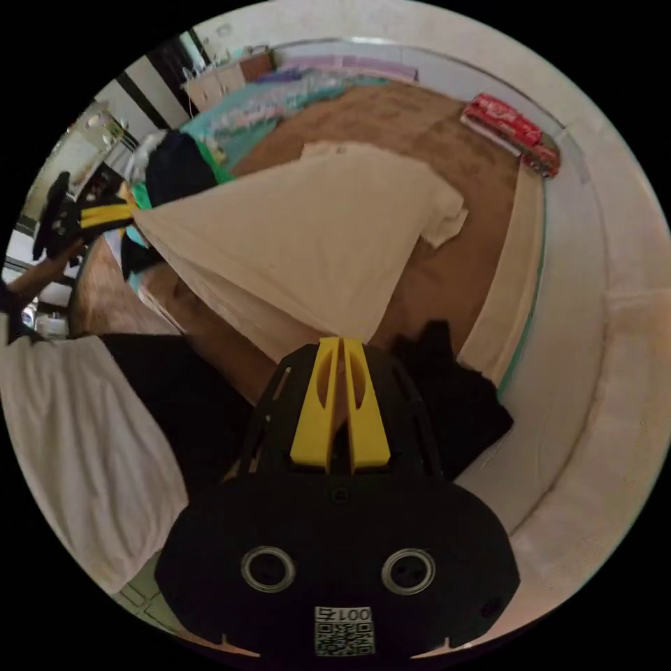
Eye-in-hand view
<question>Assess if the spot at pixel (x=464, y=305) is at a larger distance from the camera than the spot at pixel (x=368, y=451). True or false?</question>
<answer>True</answer>
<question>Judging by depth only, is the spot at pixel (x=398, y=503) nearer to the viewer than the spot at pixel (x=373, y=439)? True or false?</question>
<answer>True</answer>
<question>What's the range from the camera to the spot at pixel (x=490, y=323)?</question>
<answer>Approx. 45.8 cm</answer>
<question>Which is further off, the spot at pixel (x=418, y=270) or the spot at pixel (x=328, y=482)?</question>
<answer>The spot at pixel (x=418, y=270)</answer>
